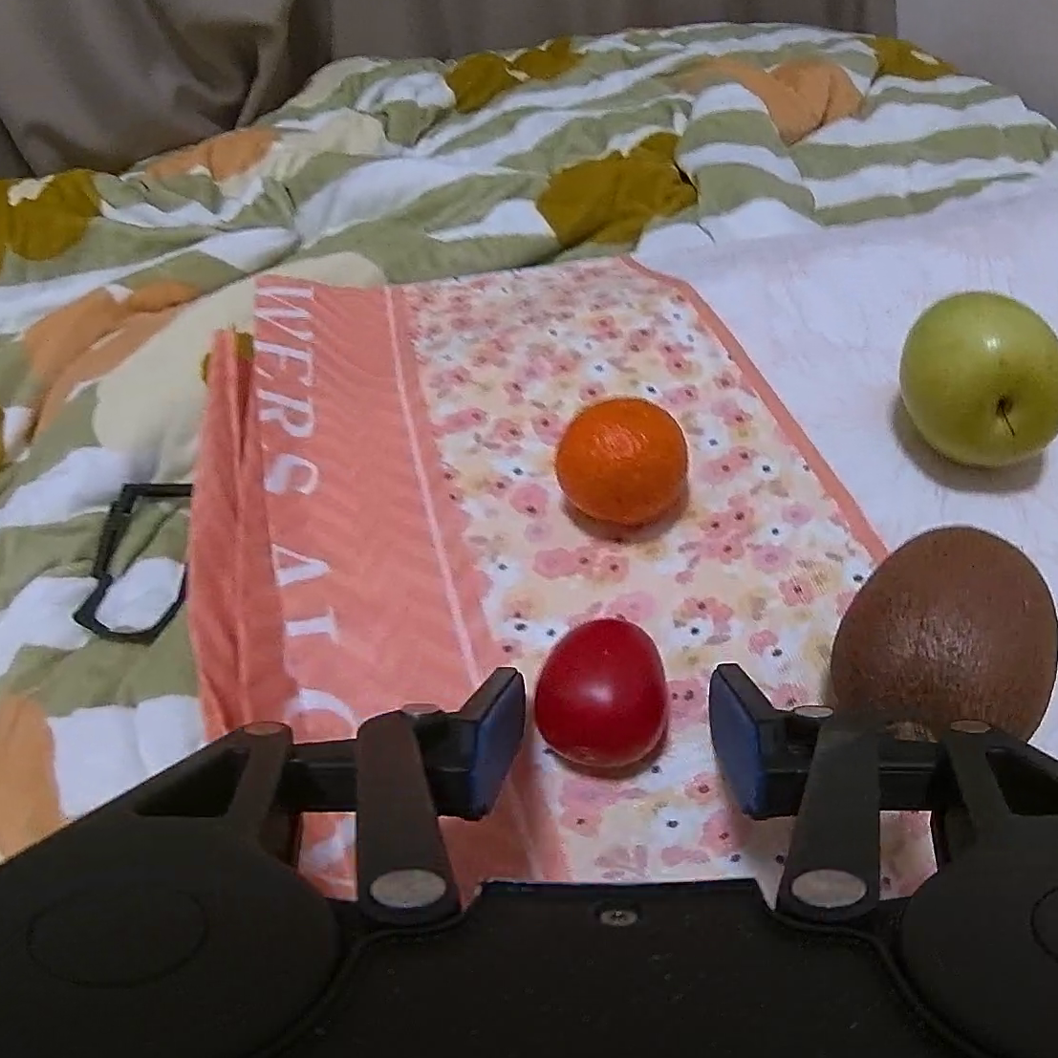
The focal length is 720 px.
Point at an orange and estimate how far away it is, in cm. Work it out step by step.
Position in the image: (621, 461)
Endpoints: (603, 398), (643, 531)
Size in pixels = sqrt((643 - 603)**2 + (531 - 398)**2) = 139 px
Actual size ~ 3.8 cm
Depth = focal length * actual size / size in pixels = 720 * 3.8 / 139 = 19.7 cm
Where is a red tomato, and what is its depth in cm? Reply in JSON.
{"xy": [600, 693], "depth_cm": 14.8}
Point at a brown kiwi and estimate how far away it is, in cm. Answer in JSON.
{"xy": [946, 633], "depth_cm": 13.5}
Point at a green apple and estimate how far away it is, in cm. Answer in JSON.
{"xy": [984, 377], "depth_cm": 17.6}
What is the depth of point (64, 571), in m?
0.44
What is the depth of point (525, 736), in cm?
16.7
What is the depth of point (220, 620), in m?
0.17
